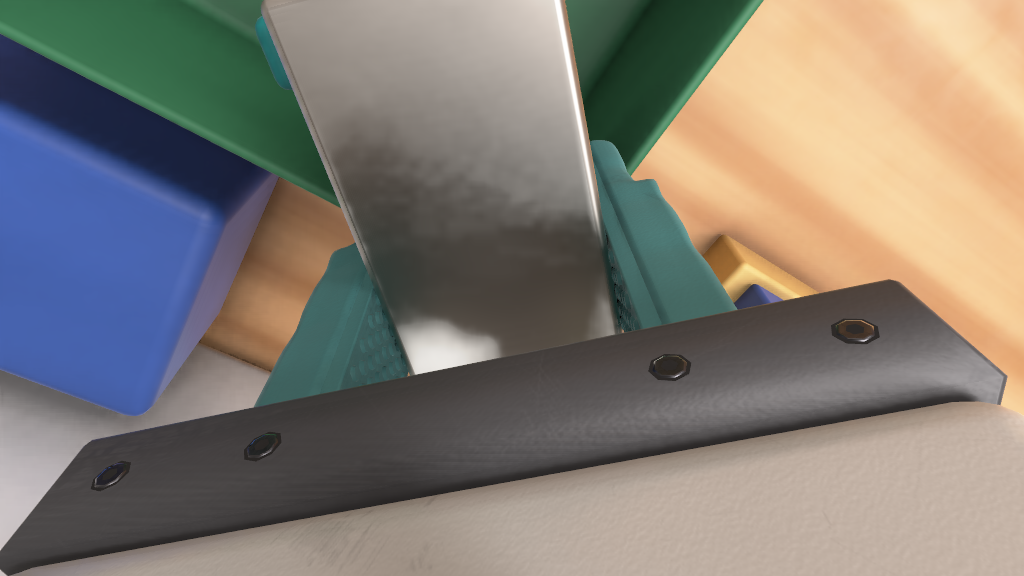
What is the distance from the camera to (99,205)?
0.208 metres

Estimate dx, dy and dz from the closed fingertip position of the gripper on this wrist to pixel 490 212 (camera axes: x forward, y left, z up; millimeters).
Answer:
(-67, 1, -12)

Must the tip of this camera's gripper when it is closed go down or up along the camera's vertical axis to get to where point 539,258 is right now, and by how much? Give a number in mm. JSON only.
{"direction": "down", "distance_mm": 21}

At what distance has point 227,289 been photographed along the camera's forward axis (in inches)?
12.38

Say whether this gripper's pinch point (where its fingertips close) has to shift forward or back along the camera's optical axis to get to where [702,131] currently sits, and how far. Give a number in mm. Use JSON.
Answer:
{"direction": "forward", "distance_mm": 106}

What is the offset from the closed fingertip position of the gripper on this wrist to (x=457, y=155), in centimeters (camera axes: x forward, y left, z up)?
(-7.3, 0.7, -0.2)

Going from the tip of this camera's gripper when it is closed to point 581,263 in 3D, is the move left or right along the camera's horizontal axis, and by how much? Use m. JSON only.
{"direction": "right", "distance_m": 0.018}

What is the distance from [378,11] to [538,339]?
0.072 m

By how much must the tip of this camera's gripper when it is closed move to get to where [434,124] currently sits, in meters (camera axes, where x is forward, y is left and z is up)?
(-0.076, 0.011, 0.003)

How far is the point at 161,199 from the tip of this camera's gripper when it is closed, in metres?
0.121

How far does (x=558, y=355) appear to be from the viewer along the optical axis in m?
0.075

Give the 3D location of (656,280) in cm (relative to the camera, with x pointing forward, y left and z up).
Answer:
(10.3, -2.5, 0.1)

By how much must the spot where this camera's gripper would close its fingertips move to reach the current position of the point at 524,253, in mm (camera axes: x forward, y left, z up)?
(-62, -6, -20)

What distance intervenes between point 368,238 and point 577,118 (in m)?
0.047

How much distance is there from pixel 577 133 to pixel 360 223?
45 millimetres

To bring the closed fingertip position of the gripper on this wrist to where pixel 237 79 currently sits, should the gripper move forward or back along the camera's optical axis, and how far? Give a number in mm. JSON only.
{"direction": "forward", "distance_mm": 39}

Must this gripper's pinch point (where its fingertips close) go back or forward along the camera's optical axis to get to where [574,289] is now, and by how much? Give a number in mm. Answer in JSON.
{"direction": "back", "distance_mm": 57}

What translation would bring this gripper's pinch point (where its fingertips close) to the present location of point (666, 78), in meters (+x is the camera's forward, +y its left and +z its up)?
(0.013, -0.055, 0.042)

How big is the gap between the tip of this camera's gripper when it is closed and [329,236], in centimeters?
16.2

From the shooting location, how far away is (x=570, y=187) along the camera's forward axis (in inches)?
4.53
